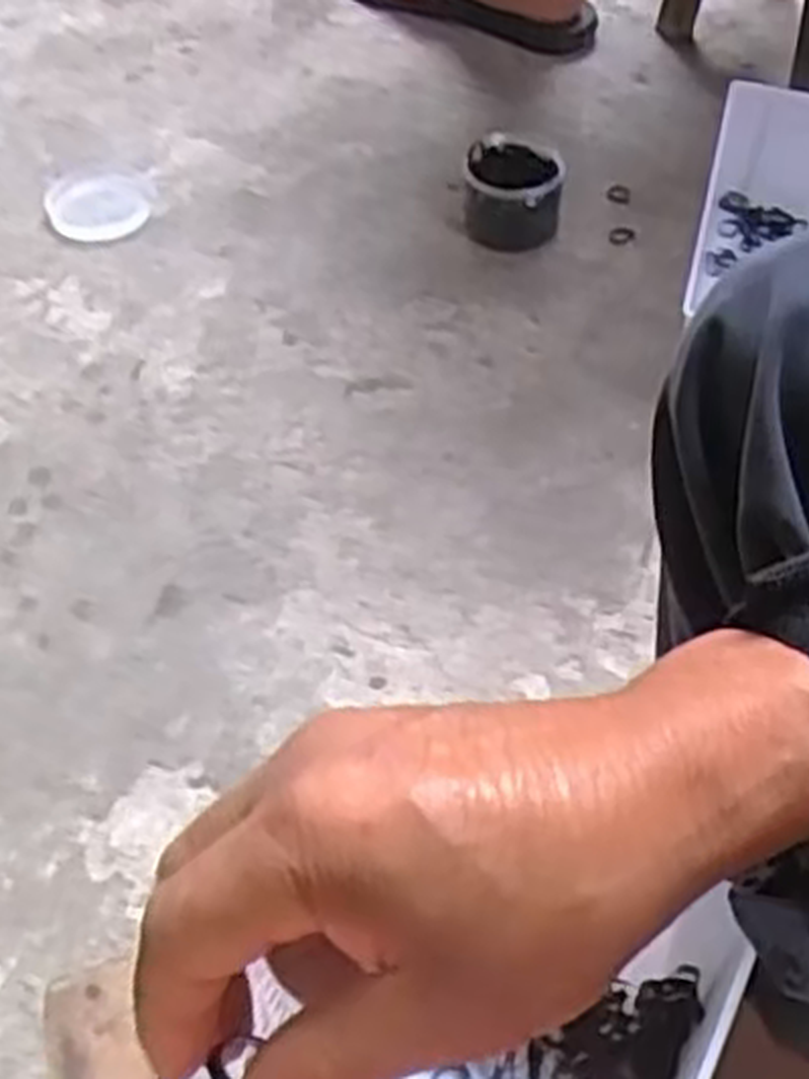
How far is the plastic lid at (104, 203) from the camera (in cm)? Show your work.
Endpoints: (44, 212), (152, 203)
True size ≈ 9.2 cm
Size in the image = √((152 − 44)² + (212 − 203)²) = 108 px
Focal length ≈ 1260 px
Depth = focal length × true size ÷ size in the image = 1260 × 9.2 ÷ 108 = 107.3 cm
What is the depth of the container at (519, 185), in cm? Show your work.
Endpoints: (512, 135), (512, 253)
True size ≈ 10.1 cm
Size in the image = 253 − 135 = 118 px
Depth = focal length × true size ÷ size in the image = 1260 × 10.1 ÷ 118 = 107.8 cm
